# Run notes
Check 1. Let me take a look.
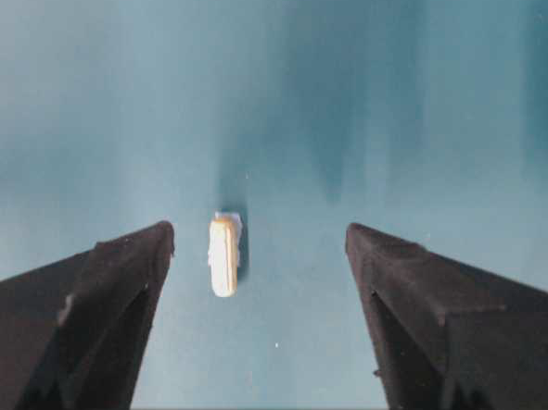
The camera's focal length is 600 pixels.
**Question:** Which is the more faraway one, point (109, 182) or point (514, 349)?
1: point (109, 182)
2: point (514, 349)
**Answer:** 1

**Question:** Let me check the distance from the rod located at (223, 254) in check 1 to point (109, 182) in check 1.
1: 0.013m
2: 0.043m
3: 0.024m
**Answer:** 2

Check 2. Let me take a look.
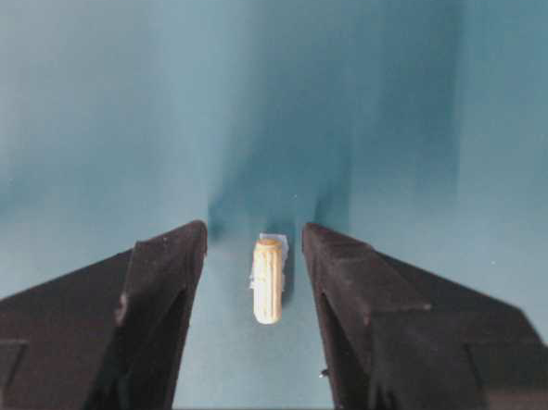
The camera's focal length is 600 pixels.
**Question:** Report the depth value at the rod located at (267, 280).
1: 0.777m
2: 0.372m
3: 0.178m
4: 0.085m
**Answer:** 3

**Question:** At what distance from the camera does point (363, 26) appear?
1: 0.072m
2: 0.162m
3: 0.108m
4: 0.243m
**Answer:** 2

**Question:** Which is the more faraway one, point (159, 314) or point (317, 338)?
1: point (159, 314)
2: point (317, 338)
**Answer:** 2

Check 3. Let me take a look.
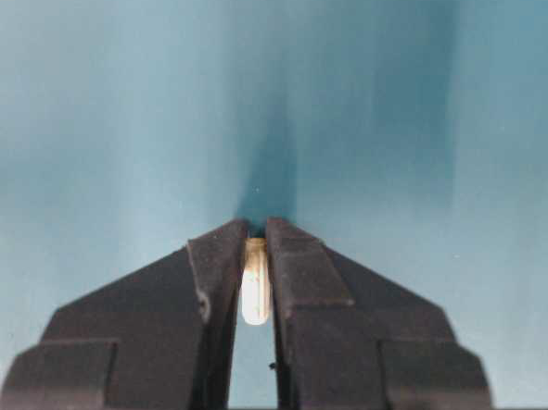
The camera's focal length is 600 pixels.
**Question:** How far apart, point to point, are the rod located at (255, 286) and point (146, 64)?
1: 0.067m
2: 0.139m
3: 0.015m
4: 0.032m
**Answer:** 1

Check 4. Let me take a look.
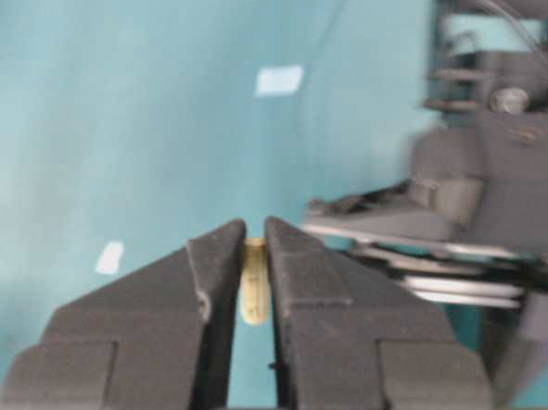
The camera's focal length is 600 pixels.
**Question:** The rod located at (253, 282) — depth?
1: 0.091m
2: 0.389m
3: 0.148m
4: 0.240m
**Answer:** 3

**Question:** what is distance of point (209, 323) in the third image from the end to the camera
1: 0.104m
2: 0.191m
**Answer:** 2

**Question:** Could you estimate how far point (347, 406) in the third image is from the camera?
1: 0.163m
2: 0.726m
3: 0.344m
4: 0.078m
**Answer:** 4

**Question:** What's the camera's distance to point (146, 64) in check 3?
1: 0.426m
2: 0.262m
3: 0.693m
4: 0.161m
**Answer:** 4

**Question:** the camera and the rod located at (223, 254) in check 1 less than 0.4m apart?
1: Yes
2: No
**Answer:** 1

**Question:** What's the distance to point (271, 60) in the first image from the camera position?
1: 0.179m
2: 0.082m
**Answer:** 1

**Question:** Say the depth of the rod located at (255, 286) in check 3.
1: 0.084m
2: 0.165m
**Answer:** 2

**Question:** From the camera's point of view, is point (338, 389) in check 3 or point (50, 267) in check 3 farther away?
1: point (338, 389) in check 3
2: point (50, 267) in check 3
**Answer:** 2

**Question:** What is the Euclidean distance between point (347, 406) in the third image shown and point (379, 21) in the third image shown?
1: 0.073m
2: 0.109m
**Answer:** 2

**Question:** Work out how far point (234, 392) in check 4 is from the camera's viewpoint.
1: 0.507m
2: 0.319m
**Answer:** 2

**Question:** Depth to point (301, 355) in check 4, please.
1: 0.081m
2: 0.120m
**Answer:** 1

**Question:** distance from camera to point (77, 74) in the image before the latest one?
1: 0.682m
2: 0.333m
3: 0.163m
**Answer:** 3

